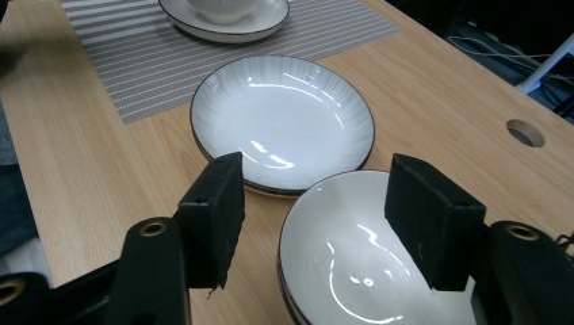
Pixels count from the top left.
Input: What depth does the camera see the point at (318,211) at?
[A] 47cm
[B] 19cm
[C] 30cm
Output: [B] 19cm
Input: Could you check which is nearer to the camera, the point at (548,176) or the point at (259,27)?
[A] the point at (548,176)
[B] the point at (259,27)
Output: [A] the point at (548,176)
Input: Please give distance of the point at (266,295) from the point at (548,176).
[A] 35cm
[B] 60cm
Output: [A] 35cm
